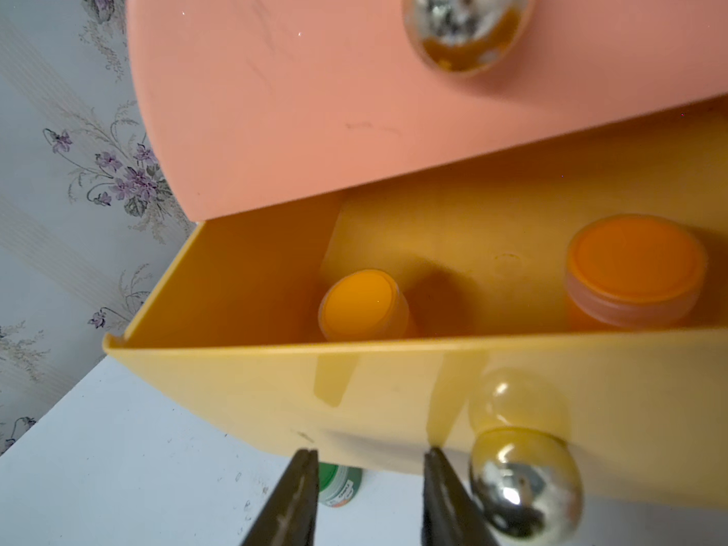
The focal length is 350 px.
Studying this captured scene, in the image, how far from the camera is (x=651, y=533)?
16.1cm

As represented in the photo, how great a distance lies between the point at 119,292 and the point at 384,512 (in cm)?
42.5

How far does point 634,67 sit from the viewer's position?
0.197 feet

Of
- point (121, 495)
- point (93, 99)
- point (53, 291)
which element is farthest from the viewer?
point (53, 291)

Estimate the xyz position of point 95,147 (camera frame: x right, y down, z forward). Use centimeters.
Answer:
(-30.7, -13.4, 38.9)

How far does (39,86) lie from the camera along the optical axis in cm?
34.5

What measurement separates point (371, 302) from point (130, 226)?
1.427ft

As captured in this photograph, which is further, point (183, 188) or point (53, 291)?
point (53, 291)

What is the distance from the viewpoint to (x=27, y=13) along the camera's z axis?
32.6 centimetres

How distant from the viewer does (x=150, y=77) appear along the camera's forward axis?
8.6 cm

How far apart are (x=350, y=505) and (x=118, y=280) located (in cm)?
40.4

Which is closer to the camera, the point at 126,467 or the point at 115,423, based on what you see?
the point at 126,467

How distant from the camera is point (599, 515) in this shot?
0.171m

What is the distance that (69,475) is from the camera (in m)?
0.320

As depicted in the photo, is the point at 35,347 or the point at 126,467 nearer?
the point at 126,467

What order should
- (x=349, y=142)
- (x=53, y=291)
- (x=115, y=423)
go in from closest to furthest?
1. (x=349, y=142)
2. (x=115, y=423)
3. (x=53, y=291)

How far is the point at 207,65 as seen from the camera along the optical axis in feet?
0.267

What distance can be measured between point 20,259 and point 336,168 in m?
0.468

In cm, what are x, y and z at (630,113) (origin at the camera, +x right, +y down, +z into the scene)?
(5.0, -2.8, 6.5)

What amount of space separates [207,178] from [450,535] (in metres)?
0.105

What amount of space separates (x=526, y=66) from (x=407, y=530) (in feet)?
0.714

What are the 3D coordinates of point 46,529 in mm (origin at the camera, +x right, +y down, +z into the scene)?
(-270, 203, 292)

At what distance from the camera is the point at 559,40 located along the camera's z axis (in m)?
0.060
